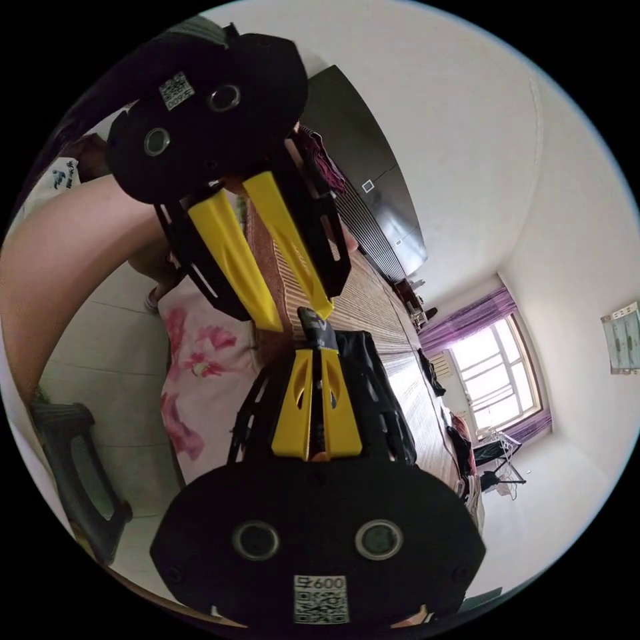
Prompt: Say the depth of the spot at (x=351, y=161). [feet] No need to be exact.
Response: 3 feet

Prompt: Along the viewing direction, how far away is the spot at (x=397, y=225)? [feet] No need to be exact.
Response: 4 feet

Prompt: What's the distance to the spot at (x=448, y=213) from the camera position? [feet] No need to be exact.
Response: 5 feet

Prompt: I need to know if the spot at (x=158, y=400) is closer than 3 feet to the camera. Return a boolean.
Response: true

